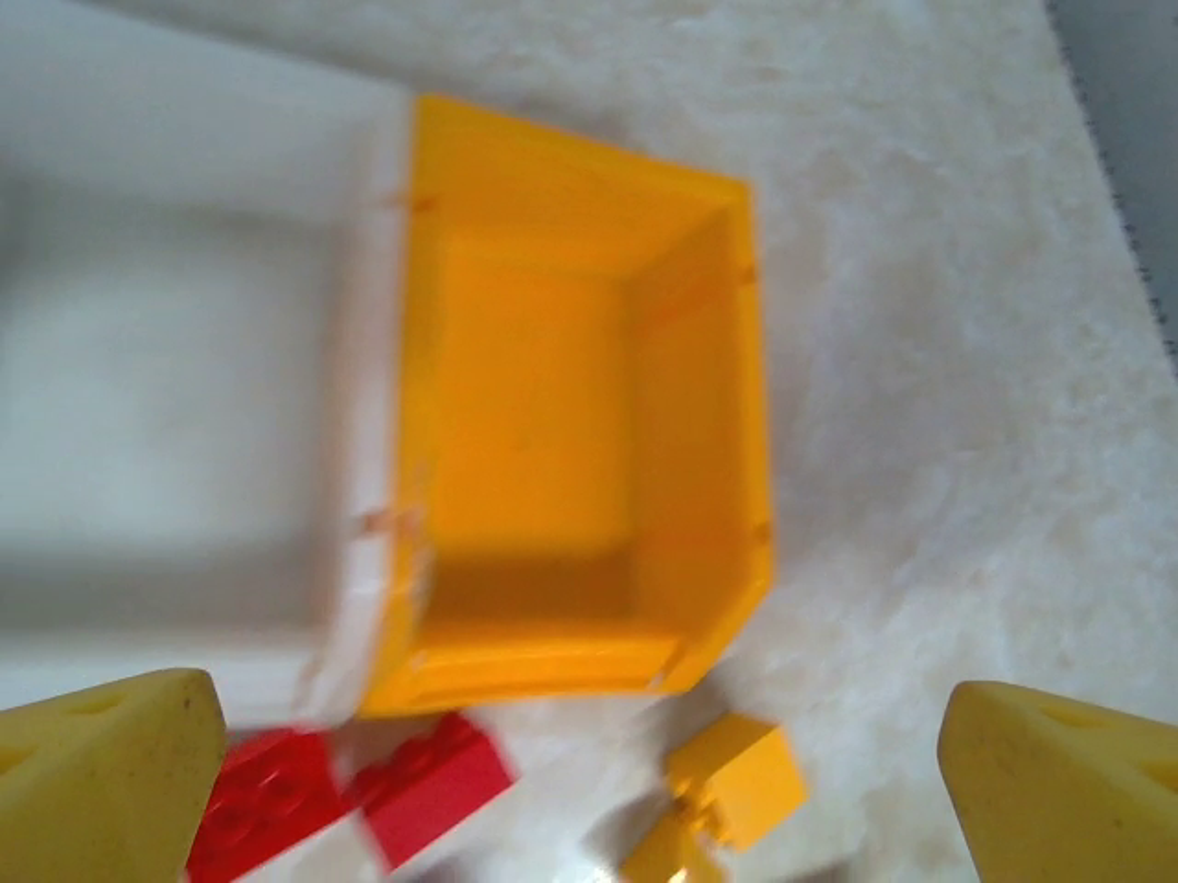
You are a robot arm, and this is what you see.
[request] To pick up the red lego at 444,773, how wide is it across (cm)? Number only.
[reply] 3.0
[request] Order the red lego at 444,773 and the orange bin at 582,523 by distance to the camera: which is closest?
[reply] red lego
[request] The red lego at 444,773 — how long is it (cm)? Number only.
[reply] 4.3
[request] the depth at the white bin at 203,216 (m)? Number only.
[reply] 0.250
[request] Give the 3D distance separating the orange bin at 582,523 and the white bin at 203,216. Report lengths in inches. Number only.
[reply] 7.0
